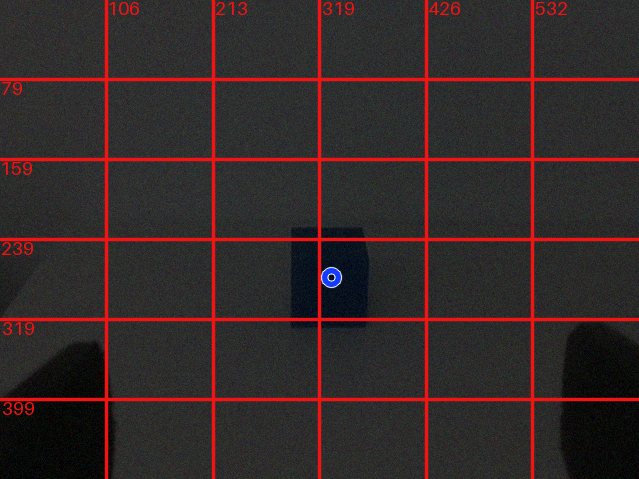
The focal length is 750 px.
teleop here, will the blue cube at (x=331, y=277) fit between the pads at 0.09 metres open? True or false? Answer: true
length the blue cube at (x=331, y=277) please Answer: 0.069 metres
